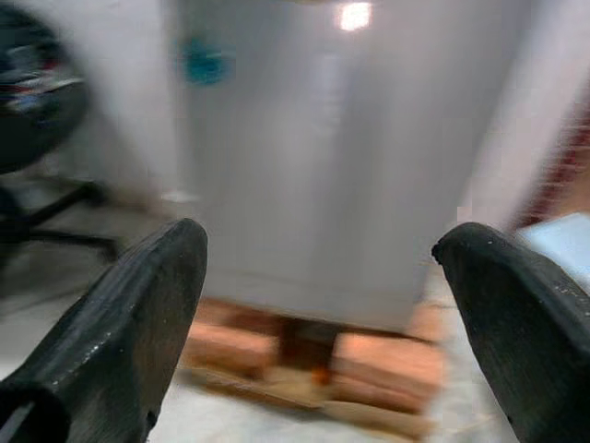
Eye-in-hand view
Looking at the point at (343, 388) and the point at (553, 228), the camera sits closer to the point at (343, 388).
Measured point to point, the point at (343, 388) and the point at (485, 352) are 30 inches apart.
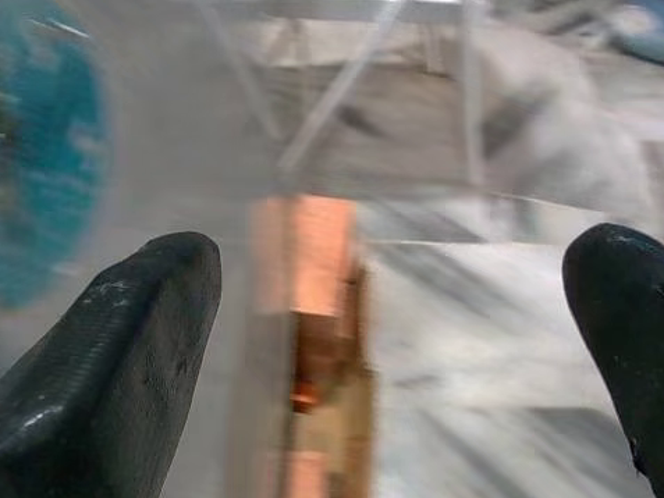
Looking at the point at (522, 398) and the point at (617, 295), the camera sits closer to the point at (617, 295).
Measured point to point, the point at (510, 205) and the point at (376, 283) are 13 inches apart.
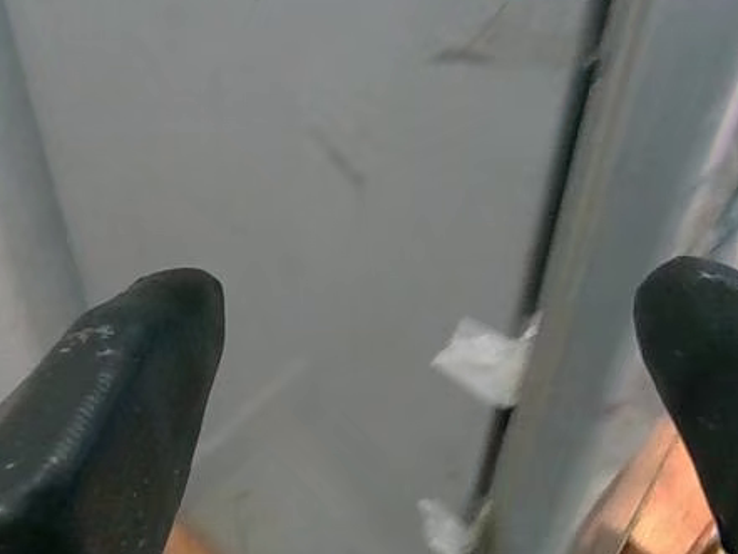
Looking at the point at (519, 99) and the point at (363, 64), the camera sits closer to the point at (519, 99).
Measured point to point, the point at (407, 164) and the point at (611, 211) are 3 inches apart.
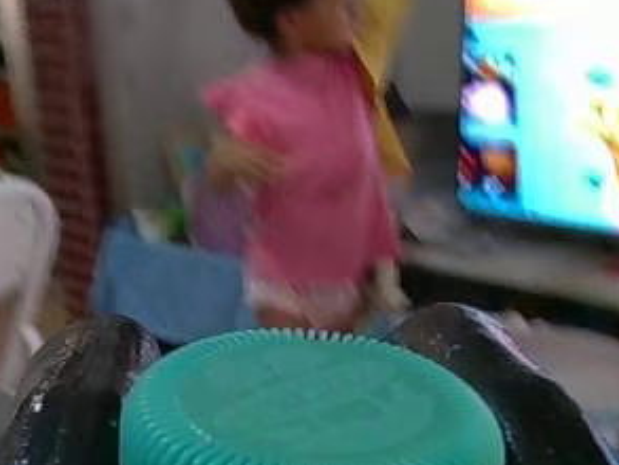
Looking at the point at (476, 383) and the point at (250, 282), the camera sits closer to the point at (476, 383).
